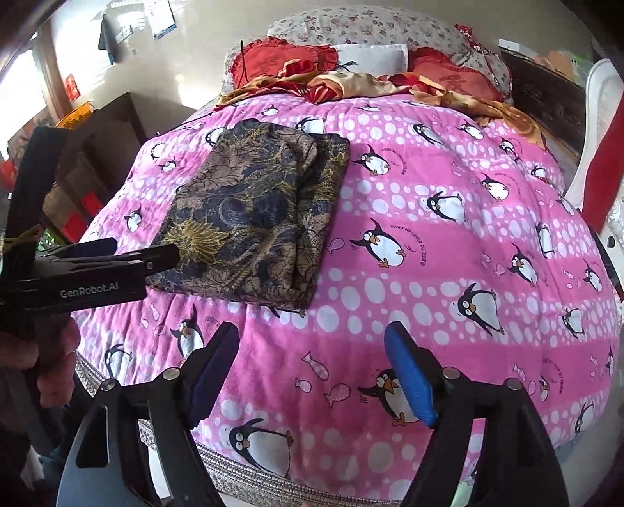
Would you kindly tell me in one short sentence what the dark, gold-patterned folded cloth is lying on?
The dark patterned cloth is on the pink penguin-print bedding.
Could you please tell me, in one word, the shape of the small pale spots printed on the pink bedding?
Round
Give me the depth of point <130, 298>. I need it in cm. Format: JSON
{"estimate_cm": 10.0}
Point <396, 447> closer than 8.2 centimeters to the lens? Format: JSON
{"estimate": false}
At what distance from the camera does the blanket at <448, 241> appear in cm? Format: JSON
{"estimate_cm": 22.6}
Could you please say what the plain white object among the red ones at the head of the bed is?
A pillow
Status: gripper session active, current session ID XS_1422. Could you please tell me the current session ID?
XS_1422
